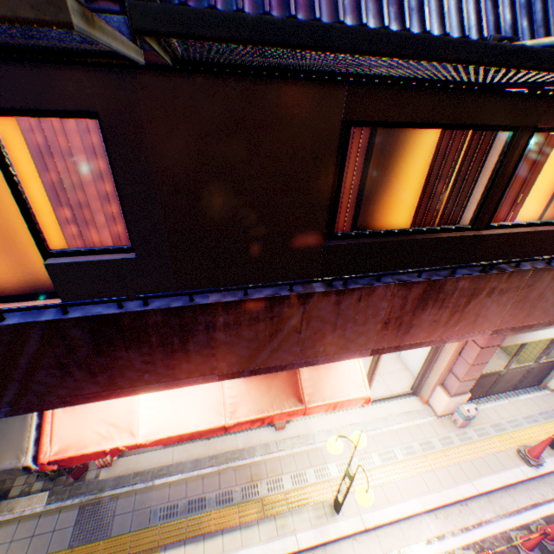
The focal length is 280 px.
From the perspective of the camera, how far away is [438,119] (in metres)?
3.55

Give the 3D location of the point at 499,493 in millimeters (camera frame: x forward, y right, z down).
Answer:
(6250, 5010, 4893)

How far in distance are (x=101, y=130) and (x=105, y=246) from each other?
151cm

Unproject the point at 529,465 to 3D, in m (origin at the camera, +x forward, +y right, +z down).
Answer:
(6.58, 5.99, 4.47)

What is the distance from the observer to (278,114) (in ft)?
10.2

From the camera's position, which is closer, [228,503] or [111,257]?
[111,257]

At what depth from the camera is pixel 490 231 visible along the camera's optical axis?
4.93m

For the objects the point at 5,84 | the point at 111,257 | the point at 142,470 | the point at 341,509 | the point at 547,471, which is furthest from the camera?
the point at 547,471

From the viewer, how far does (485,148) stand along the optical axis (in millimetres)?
4336

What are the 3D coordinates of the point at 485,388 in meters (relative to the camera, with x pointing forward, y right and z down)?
(7.76, 5.83, 3.12)

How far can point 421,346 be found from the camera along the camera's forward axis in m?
3.94

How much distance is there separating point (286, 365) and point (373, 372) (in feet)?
14.1

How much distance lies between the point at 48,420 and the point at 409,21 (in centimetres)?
613

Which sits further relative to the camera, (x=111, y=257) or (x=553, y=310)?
(x=553, y=310)

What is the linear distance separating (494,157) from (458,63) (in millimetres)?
4527

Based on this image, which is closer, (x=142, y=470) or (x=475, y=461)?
(x=142, y=470)

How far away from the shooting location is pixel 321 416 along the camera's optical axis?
7.38 meters

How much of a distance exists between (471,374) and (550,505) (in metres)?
3.07

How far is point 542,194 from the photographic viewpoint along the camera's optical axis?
5.49 meters

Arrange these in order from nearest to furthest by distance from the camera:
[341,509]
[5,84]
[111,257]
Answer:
[5,84]
[111,257]
[341,509]

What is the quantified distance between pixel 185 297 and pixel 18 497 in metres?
6.77

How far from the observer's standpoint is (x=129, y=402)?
4.32 m

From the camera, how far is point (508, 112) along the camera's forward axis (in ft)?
12.2
